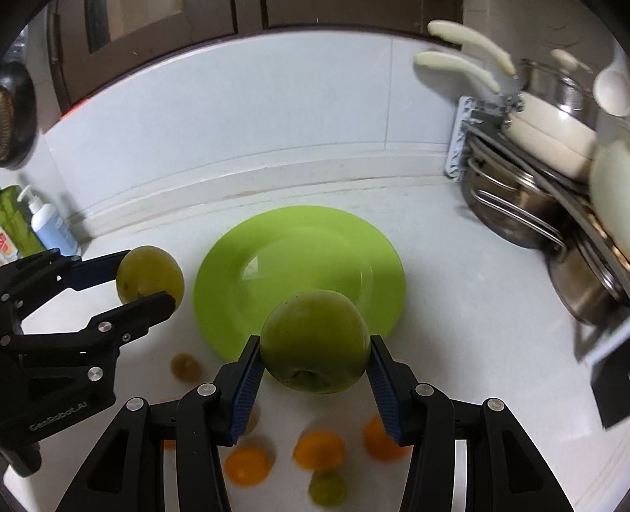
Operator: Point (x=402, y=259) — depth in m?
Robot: 0.292 m
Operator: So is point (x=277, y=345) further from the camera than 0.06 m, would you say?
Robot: yes
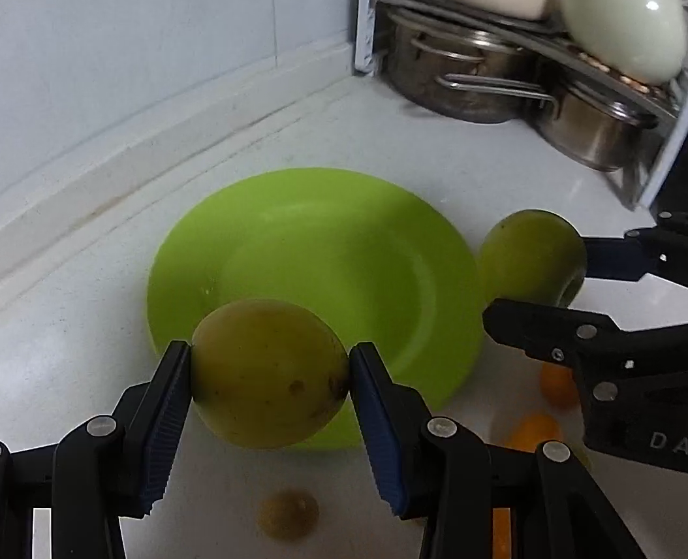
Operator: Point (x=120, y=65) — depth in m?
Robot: 0.253 m
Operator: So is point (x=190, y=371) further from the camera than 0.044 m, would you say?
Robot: yes
